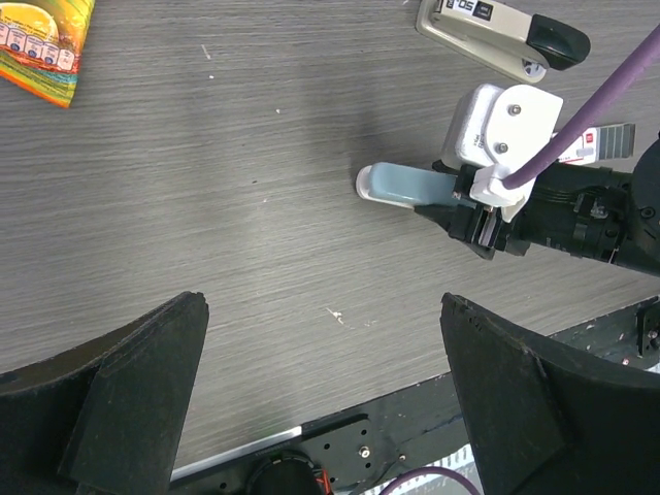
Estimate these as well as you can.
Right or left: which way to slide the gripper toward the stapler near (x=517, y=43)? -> right
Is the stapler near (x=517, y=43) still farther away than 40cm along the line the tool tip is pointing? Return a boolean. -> false
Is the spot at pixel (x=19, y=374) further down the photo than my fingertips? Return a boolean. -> true
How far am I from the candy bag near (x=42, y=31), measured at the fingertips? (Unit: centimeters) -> 25.1
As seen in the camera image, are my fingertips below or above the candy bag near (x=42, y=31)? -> below
